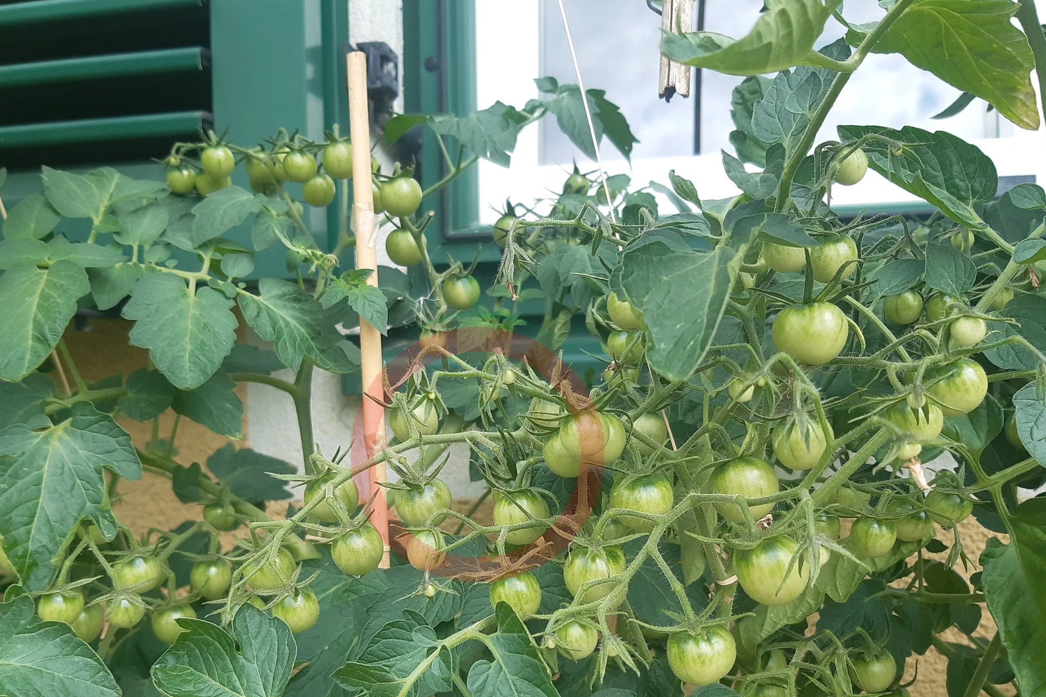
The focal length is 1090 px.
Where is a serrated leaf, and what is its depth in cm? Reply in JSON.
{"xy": [35, 660], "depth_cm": 44.0}
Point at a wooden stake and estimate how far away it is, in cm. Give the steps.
Position in the image: (370, 263)
Edges: (354, 52), (381, 567)
Size in pixels = √((381 − 354)² + (567 − 52)²) = 516 px
True size ≈ 26.2 cm
Distance from the camera = focal length × true size ÷ size in pixels = 1090 × 26.2 ÷ 516 = 55.3 cm
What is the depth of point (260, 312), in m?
0.566
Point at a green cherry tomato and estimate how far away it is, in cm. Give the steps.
Position in the image: (810, 332)
Edges: (773, 332), (847, 332)
Size in pixels = 847 − 773 = 74 px
True size ≈ 2.5 cm
Distance from the camera = focal length × true size ÷ size in pixels = 1090 × 2.5 ÷ 74 = 36.8 cm
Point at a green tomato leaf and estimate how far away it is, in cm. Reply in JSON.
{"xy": [1033, 606], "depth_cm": 40.4}
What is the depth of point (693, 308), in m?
0.323
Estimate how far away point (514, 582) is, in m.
0.391
